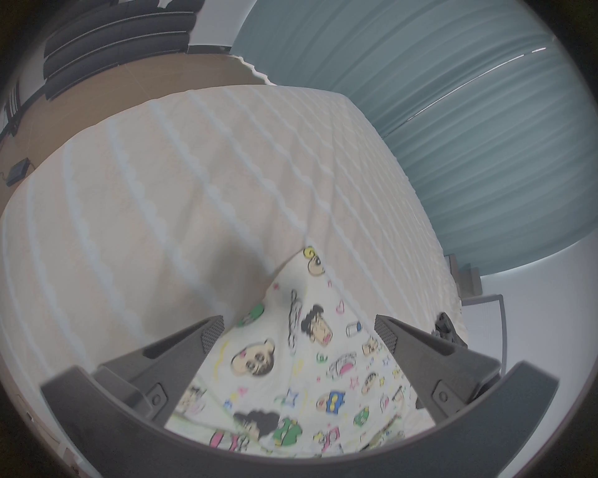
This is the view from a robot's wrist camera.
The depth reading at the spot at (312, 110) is 40.0 cm.
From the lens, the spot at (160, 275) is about 12.7 cm away.
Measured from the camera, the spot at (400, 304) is 36.2 cm away.
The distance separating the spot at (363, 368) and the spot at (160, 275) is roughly 33.6 cm.
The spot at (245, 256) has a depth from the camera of 18.3 cm.
